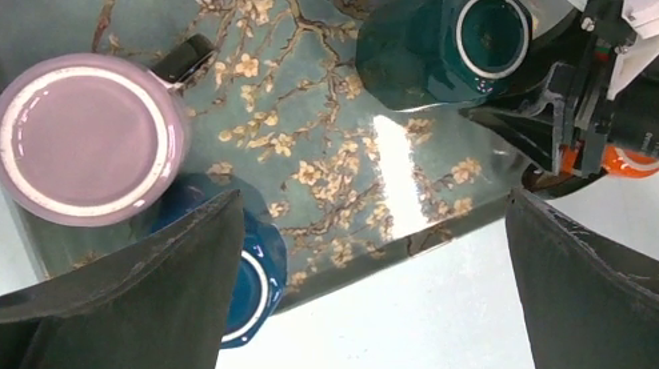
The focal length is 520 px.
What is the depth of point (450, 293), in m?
0.42
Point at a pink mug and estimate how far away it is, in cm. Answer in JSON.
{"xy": [86, 136], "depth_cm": 24.3}
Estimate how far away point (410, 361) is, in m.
0.41
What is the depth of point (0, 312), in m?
0.07
